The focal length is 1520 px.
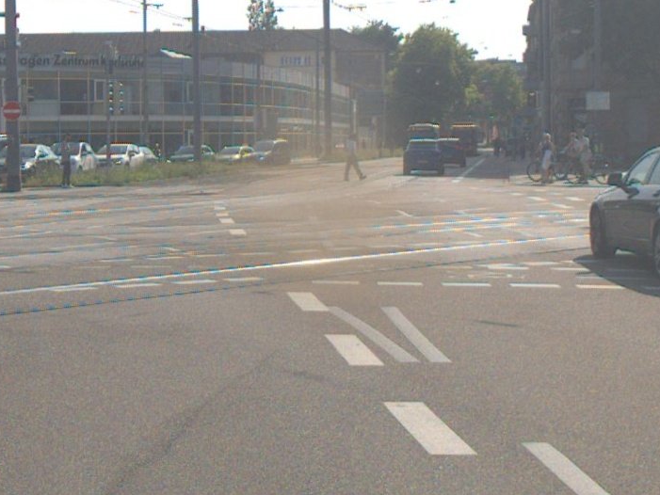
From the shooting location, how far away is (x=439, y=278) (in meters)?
16.7

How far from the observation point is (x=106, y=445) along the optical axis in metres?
7.90

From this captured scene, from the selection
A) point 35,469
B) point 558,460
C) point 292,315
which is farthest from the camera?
point 292,315

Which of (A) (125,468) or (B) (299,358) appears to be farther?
(B) (299,358)

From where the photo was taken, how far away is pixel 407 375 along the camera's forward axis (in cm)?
1048

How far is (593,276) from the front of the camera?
1733cm

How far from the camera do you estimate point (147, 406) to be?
355 inches

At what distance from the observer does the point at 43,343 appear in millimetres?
11465

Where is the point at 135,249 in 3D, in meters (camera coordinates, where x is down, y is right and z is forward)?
(0.04, -2.71, 21.12)

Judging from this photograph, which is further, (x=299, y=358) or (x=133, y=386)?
(x=299, y=358)

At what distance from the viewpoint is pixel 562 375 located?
10504 millimetres

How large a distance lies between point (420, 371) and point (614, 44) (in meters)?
68.2

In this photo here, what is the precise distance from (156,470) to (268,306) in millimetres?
6584

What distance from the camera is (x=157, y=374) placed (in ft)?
33.9

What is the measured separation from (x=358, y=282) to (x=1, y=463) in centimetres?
916

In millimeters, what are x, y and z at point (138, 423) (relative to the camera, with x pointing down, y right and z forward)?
(936, -1062, 8442)

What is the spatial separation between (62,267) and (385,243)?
18.2 ft

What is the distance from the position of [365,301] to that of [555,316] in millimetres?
1811

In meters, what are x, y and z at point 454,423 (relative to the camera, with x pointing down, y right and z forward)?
(0.94, 0.69, 8.76)

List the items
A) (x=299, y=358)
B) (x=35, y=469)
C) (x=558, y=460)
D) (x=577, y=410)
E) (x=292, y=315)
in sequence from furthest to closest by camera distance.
(x=292, y=315) → (x=299, y=358) → (x=577, y=410) → (x=558, y=460) → (x=35, y=469)

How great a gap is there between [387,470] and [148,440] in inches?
53.2

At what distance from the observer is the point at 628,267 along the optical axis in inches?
717

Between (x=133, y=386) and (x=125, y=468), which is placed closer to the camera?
(x=125, y=468)
